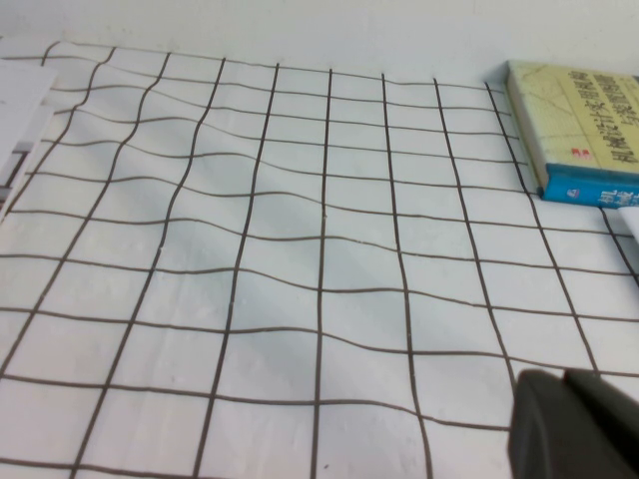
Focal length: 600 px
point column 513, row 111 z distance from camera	50 centimetres
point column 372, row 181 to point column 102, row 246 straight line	18 centimetres
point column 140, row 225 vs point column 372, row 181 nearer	point column 140, row 225
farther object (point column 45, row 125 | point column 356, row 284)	point column 45, row 125
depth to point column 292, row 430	27 centimetres
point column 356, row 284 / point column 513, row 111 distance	26 centimetres
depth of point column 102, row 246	34 centimetres
